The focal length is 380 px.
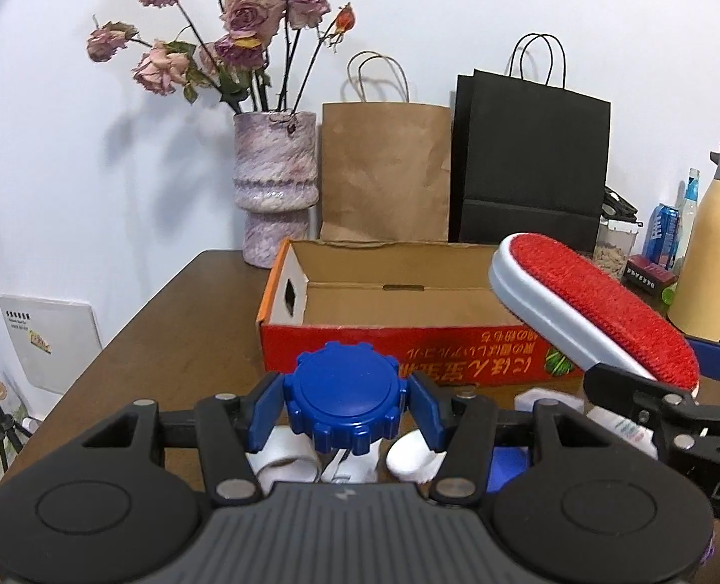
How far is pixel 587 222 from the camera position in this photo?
1.754ft

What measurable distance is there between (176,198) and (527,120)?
0.629 meters

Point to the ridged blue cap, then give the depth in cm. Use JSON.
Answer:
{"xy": [346, 396], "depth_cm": 13.9}

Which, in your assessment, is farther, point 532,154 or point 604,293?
point 532,154

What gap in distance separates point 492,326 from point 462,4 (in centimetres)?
56.4

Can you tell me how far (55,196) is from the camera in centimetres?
62.3

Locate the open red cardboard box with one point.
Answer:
[399,354]

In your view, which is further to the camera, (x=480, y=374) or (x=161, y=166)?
(x=161, y=166)

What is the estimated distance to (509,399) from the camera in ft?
1.034

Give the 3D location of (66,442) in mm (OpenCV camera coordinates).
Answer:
(-241, 126, 220)

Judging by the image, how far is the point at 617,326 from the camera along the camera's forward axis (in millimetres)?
133

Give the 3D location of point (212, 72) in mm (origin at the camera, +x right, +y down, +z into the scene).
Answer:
(-220, -333, 464)

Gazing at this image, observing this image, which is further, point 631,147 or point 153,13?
point 631,147

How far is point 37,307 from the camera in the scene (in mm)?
727

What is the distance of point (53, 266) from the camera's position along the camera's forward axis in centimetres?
69.4

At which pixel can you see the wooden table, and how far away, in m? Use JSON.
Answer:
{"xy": [158, 333], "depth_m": 0.383}

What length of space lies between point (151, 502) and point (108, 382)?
32.6 cm

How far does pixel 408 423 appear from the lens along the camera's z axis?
0.291 meters

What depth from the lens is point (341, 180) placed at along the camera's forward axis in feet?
1.898

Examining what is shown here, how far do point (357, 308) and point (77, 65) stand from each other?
0.765 m
